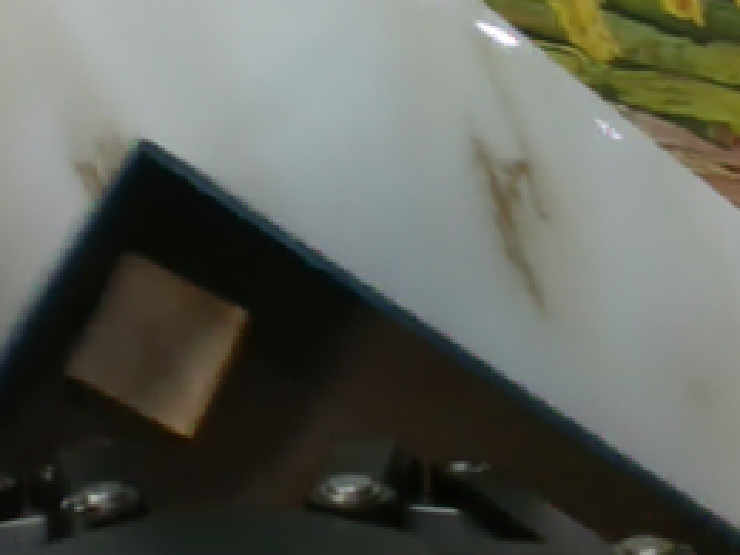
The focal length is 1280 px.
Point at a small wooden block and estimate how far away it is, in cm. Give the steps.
Position in the image: (163, 334)
Endpoints: (99, 314), (223, 376)
Size in the image = sqrt((223 - 99)^2 + (376 - 314)^2) = 139 px
Physical size ≈ 3.2 cm
Depth = focal length * physical size / size in the image = 1280 * 3.2 / 139 = 29.5 cm
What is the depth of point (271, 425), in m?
0.31
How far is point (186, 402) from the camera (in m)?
0.29
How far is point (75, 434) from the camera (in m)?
0.31
